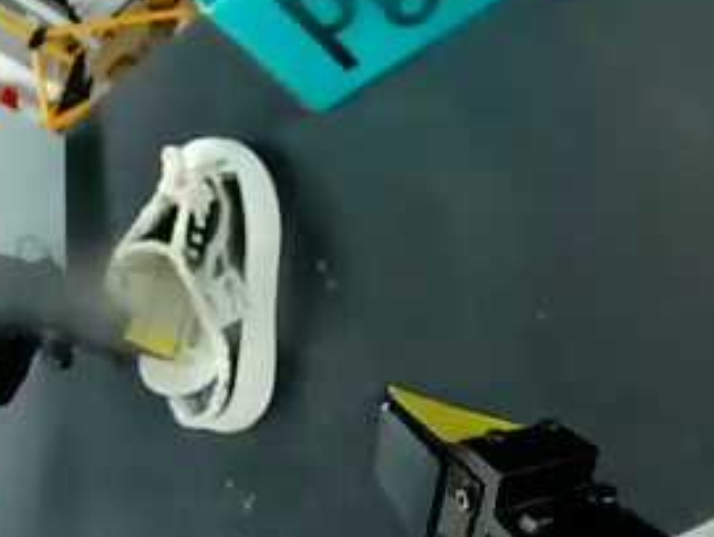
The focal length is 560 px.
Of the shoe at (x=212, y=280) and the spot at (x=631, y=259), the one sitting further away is the shoe at (x=212, y=280).
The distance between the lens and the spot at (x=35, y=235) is 592 mm.
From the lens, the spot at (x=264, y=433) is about 414 mm away.
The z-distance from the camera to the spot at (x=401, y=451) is 111 mm.
